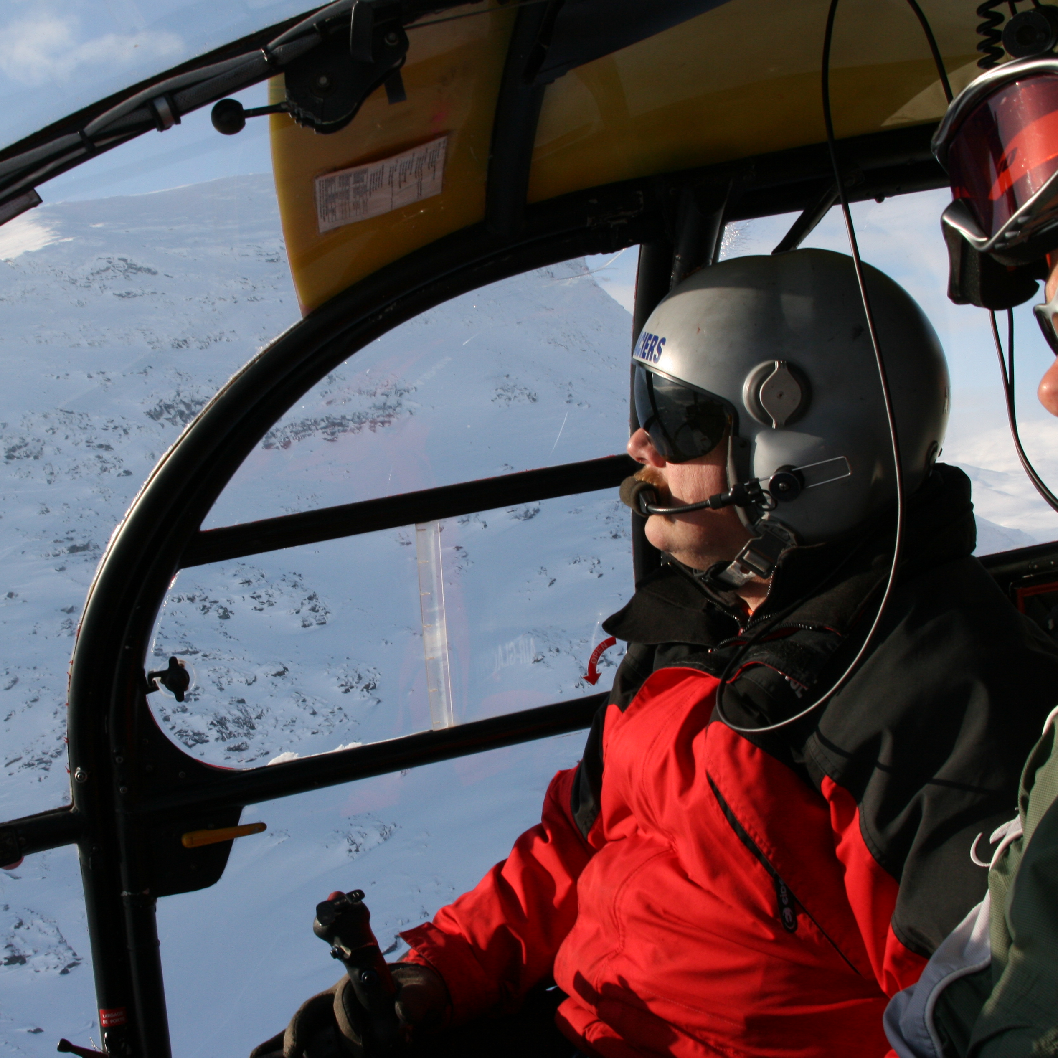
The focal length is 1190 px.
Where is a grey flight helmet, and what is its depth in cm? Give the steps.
Position in the image: (792, 389)
Endpoints: (656, 311), (929, 464)
Apparent size = sqrt((929 - 656)^2 + (464 - 311)^2) = 313 px
Physical size: about 26.3 cm
Depth = focal length * physical size / apparent size = 1190 * 26.3 / 313 = 100.0 cm
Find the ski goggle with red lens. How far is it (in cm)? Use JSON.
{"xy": [1036, 154], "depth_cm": 65.7}
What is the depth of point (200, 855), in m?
1.273
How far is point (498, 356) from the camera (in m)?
1.482
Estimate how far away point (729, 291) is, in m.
1.036
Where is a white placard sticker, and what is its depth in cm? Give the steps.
Position in the image: (380, 185)
Endpoints: (316, 211), (445, 160)
Apparent size = sqrt((445 - 316)^2 + (211 - 160)^2) = 139 px
Physical size: about 12.7 cm
Depth = focal length * physical size / apparent size = 1190 * 12.7 / 139 = 108.7 cm
